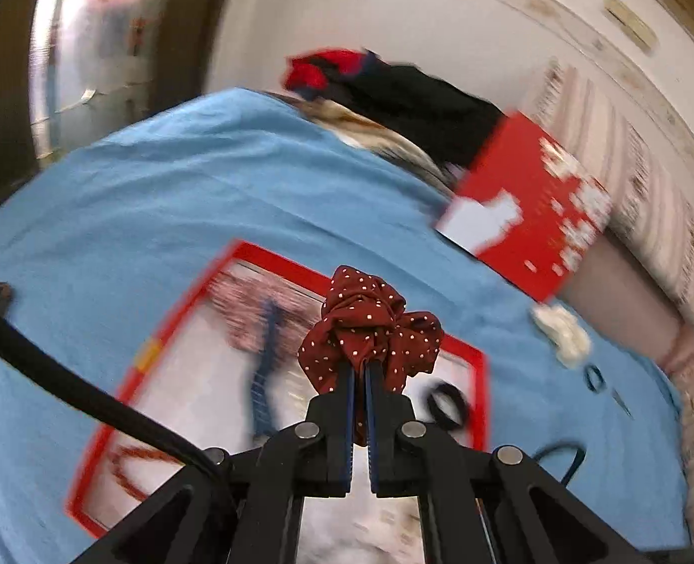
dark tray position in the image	No dark tray in view.
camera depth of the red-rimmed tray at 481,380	26.3 centimetres.
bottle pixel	No bottle in view.
